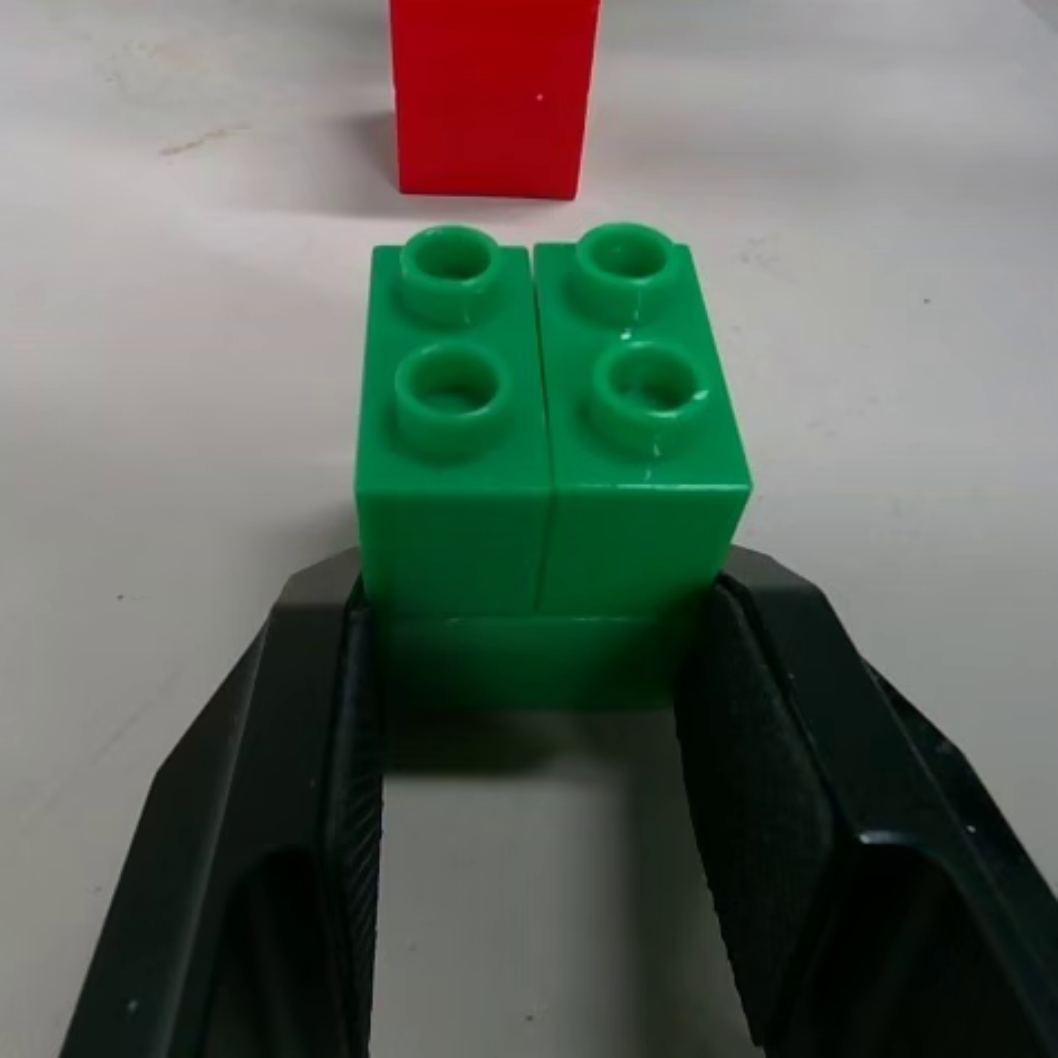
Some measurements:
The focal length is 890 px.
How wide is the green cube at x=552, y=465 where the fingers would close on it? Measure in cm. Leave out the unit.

3.3

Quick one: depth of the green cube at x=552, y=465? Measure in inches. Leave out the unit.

2.9

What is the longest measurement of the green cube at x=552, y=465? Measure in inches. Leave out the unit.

1.9

